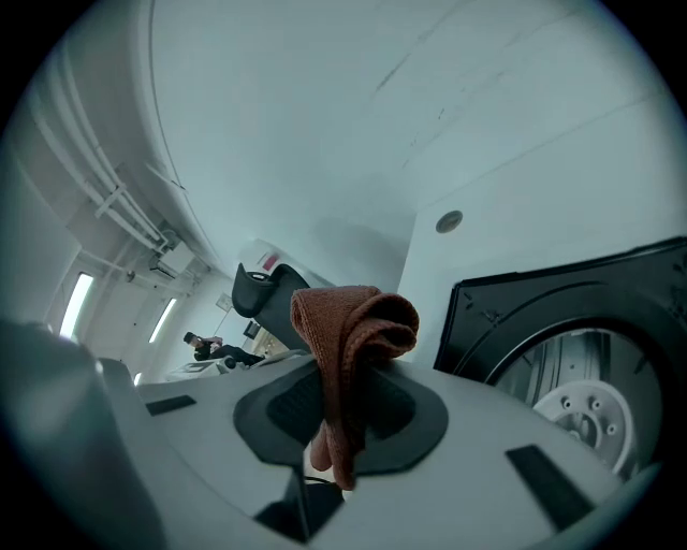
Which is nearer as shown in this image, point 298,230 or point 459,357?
point 459,357

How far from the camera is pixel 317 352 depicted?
0.279ft

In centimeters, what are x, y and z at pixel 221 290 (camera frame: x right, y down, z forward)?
(-352.7, 44.9, 395.8)

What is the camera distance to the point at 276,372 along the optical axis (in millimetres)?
72

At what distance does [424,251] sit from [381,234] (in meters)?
0.294

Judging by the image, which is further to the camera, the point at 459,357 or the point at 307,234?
the point at 307,234

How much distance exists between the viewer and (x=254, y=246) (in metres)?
1.153

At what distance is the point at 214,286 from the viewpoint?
3.907 m

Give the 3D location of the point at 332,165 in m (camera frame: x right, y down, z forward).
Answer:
(-0.041, -0.338, 0.448)

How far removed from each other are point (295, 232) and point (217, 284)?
15.196 feet

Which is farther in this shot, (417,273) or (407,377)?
(417,273)

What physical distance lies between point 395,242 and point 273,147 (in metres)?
0.573

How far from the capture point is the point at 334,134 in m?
0.359

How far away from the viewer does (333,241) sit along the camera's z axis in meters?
0.790

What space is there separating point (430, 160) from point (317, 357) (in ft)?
1.525

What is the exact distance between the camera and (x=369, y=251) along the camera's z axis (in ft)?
2.449

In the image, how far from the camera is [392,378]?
7.1 cm

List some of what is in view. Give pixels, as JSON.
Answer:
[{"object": "portable stove", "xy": [505, 312]}]
